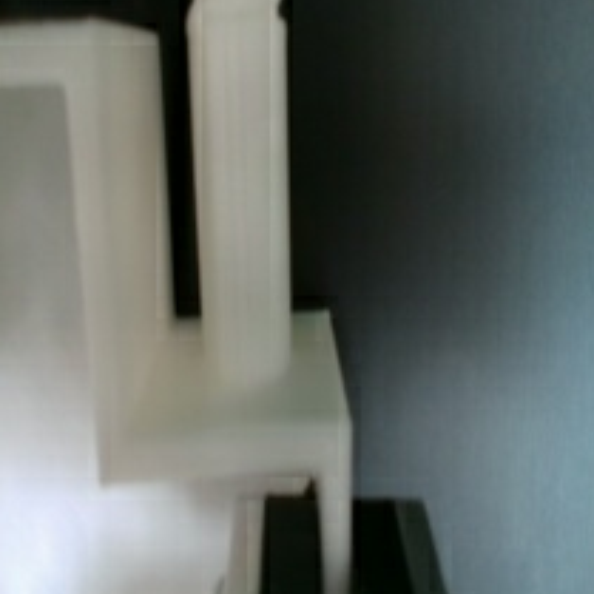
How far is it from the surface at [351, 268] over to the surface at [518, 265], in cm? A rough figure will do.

3 cm.

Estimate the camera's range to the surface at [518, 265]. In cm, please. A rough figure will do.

9 cm.

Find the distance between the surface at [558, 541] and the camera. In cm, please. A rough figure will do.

10 cm.

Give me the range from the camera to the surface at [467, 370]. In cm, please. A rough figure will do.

9 cm.

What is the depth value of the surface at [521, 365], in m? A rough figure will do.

0.09 m.

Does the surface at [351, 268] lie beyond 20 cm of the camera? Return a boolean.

False

